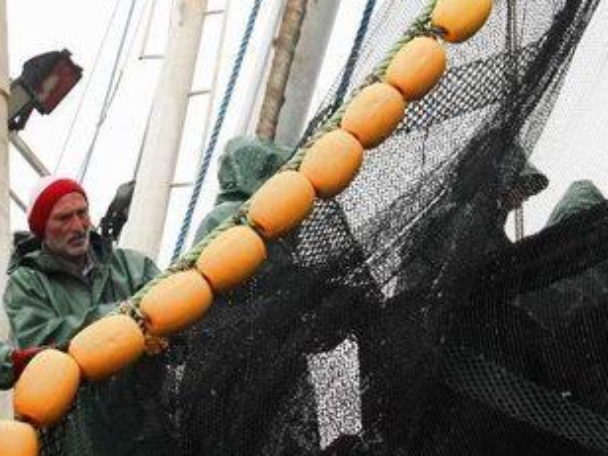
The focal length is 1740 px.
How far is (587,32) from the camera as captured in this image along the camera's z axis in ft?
12.3

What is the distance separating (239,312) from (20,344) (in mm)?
826

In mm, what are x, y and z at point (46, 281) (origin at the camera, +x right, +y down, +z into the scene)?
(-653, 135, 4398)

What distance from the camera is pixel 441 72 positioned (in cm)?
346

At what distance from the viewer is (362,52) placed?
153 inches

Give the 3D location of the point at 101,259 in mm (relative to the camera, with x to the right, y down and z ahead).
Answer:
(-534, 83, 4578)

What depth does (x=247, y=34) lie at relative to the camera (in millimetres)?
7103

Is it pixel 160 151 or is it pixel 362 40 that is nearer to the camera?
pixel 362 40

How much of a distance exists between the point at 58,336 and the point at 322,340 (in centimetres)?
87

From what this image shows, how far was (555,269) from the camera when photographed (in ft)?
11.0

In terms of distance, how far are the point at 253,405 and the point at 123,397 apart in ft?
1.01

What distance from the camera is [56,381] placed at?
3.37m

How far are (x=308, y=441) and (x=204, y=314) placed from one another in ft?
1.09

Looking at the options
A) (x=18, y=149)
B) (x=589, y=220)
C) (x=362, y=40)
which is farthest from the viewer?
(x=18, y=149)

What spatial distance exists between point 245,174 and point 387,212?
1.26 meters

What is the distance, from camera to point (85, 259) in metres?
4.49

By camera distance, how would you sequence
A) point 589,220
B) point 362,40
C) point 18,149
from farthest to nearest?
point 18,149, point 362,40, point 589,220

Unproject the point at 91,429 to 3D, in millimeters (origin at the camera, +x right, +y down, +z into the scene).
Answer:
(-444, 422, 3634)

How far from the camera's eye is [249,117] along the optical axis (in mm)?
7932

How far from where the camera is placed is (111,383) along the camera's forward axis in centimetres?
359

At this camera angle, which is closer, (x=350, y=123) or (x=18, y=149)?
(x=350, y=123)

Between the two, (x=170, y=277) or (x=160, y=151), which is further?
(x=160, y=151)

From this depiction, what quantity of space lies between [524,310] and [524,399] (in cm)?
19
